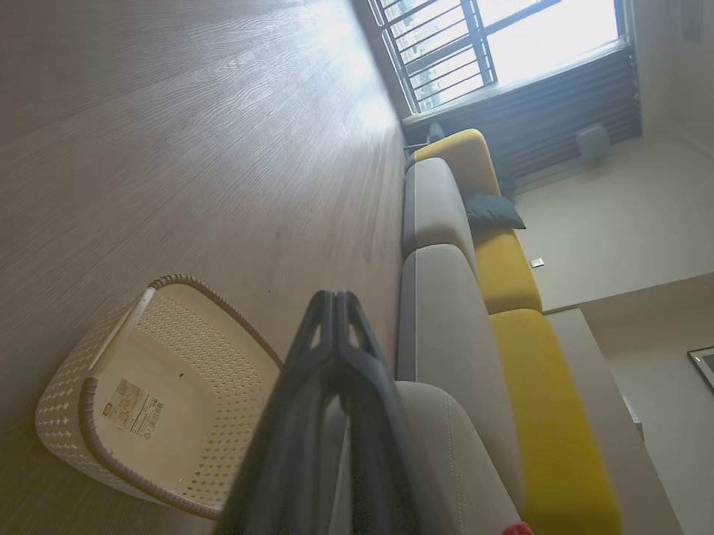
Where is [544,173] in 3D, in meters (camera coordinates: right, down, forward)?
(1.791, -0.904, 3.487)

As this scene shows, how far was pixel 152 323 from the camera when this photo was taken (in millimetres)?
505

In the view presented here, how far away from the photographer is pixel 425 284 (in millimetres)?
1674

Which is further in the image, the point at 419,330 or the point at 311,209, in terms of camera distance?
the point at 419,330

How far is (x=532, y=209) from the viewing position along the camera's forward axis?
10.338ft

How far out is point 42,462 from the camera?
38.4 cm

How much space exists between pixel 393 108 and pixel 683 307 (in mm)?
2520

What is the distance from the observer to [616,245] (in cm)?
248.0

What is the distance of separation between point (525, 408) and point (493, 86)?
9.424 feet

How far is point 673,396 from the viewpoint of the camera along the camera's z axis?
6.252ft

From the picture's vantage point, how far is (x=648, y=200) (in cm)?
264.9

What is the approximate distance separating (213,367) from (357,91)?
2.059 metres

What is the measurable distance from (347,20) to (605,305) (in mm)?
2612

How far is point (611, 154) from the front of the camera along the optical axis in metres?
3.248

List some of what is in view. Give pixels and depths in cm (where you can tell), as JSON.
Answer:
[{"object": "basket", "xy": [169, 357], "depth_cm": 55.3}, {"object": "red scrap", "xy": [518, 529]}]

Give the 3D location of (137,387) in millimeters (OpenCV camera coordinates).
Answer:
(-311, 170, 504)

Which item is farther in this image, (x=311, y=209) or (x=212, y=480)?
(x=311, y=209)

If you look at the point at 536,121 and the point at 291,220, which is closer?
the point at 291,220
